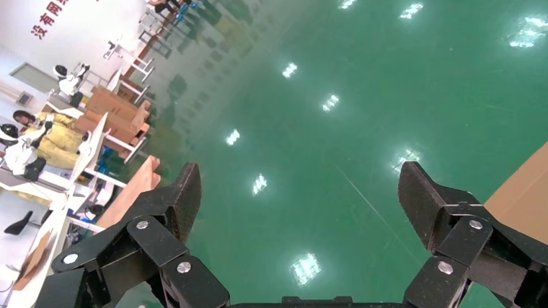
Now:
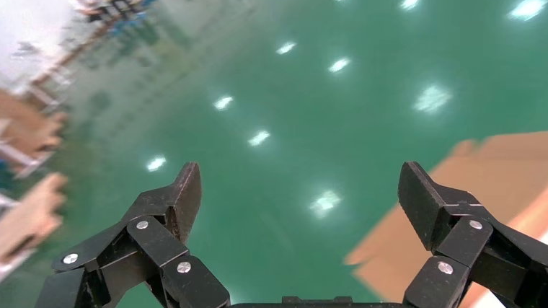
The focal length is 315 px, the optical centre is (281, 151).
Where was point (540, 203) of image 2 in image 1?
out of view
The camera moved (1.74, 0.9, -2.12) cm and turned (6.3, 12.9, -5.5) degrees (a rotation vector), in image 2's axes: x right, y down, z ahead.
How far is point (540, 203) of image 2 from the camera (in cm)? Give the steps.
Match in image 1: out of view, so can't triangulate
Estimated depth: about 35.2 cm
